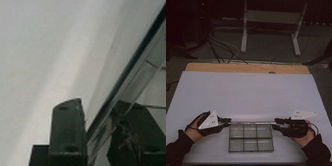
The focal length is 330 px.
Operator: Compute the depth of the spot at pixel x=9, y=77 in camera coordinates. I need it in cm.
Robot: 25
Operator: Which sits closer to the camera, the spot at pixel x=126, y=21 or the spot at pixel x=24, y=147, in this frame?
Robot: spot at pixel x=24, y=147
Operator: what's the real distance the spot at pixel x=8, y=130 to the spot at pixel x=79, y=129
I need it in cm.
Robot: 13
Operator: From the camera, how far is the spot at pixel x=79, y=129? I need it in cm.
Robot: 9
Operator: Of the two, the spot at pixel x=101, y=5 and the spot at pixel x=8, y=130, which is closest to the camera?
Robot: spot at pixel x=8, y=130
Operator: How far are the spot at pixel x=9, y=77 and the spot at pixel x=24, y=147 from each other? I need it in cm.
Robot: 7
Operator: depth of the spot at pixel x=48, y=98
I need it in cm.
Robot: 23
